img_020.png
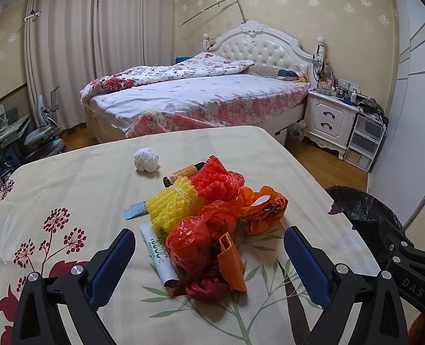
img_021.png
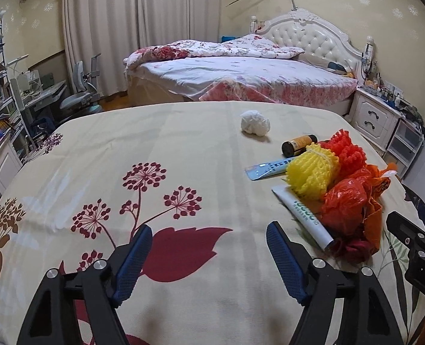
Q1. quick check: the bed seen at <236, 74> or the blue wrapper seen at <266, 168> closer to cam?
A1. blue wrapper

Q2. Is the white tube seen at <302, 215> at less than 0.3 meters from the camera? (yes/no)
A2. yes

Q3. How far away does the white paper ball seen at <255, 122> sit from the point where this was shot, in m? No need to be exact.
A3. 0.3

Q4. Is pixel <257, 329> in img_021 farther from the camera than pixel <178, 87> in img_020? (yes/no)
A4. no

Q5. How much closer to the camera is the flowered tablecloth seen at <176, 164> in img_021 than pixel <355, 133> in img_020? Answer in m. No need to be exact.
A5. 1.1

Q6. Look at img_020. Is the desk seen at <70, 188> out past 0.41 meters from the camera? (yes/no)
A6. no

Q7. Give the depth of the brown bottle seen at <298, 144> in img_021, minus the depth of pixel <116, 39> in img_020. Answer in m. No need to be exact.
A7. -1.7

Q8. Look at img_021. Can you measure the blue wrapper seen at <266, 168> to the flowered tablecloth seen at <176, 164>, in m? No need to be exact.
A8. 0.1

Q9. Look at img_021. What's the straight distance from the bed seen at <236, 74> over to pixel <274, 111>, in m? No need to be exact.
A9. 0.4

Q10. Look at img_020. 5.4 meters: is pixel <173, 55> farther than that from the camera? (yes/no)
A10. no

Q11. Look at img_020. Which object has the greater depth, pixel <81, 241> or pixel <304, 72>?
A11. pixel <304, 72>

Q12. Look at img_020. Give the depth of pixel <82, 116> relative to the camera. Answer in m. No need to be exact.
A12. 2.2

